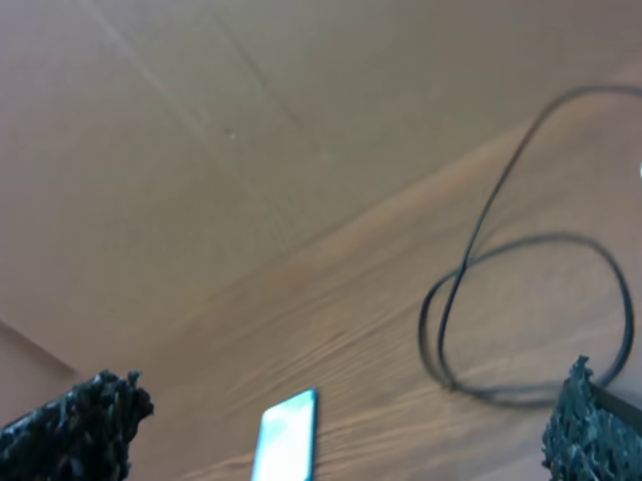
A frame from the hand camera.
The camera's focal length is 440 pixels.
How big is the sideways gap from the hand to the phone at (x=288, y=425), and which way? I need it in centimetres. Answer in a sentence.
Compared with the fingertips, the phone at (x=288, y=425) sits off to the side by 6.6 centimetres to the left.
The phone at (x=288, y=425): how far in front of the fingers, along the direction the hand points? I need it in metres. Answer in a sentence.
The forward offset of the phone at (x=288, y=425) from the gripper's fingertips along the tool axis is 0.267 metres.
